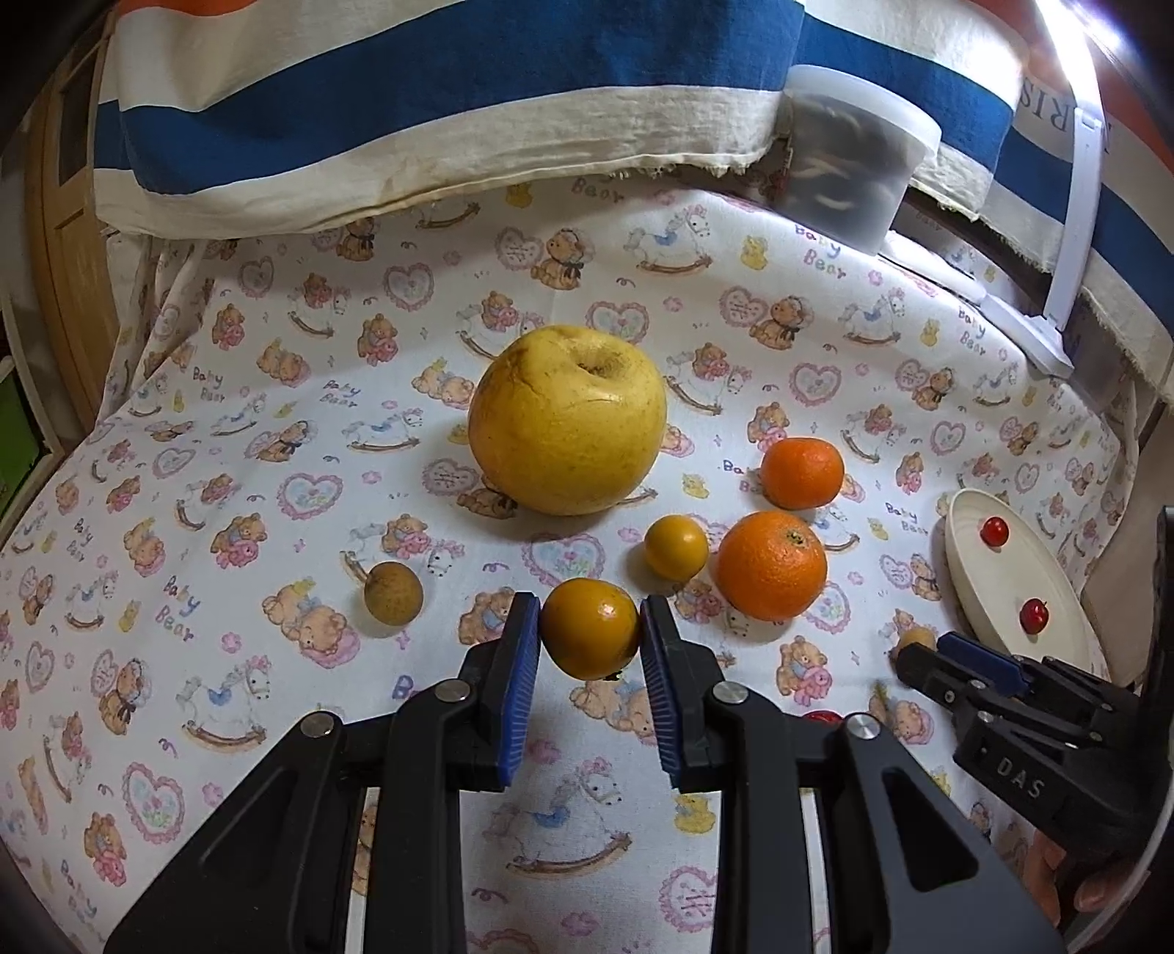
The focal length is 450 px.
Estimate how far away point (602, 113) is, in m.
0.150
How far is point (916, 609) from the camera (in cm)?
20.5
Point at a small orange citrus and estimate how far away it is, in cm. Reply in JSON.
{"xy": [588, 624], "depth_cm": 10.5}
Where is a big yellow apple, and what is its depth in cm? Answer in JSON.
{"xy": [569, 409], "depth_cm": 17.0}
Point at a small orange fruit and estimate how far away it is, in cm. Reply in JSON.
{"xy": [772, 564], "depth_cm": 16.9}
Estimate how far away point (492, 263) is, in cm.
23.5
